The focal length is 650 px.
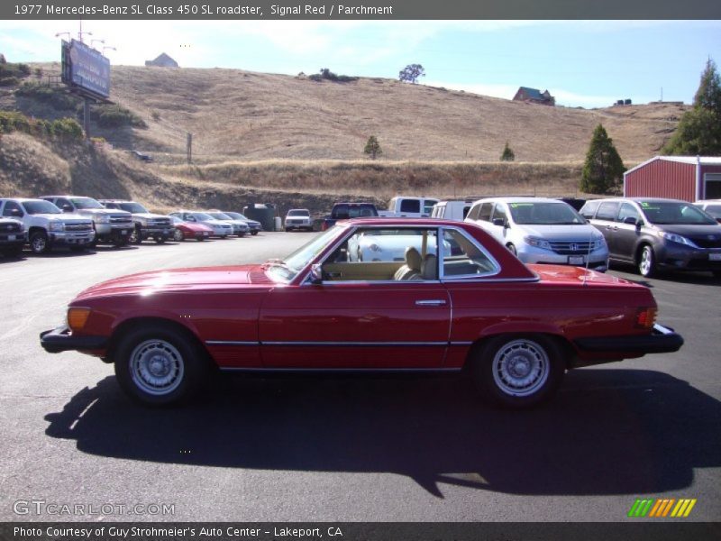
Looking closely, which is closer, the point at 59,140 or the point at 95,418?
the point at 95,418

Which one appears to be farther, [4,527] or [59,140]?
[59,140]

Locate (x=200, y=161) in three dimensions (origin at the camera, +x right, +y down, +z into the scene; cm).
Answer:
(-1576, -1070, 6397)

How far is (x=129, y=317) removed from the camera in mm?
5105

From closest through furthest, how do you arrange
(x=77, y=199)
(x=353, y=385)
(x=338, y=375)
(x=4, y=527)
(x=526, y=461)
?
(x=4, y=527)
(x=526, y=461)
(x=338, y=375)
(x=353, y=385)
(x=77, y=199)

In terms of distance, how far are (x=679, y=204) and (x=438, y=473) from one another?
12.8m

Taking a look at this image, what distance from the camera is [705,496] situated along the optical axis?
151 inches

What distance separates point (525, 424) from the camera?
16.4 ft

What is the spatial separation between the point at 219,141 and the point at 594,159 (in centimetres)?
4452

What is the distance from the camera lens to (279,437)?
185 inches

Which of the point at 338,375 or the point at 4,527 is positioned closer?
the point at 4,527

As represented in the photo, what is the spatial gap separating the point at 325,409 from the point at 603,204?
12.8 metres

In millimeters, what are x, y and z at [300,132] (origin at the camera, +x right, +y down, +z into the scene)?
(-7135, -16362, 77312)

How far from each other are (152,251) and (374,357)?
732 inches

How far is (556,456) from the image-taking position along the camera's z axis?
4.39 m

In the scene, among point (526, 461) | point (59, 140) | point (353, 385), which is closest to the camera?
point (526, 461)

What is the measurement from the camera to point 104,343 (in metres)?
5.17

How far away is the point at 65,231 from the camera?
2020 centimetres

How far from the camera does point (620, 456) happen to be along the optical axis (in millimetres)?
4406

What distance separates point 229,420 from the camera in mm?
5043

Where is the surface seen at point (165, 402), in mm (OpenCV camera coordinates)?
(-1561, 1056, 5195)

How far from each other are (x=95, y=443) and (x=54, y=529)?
1192 mm

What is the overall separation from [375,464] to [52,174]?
124 feet
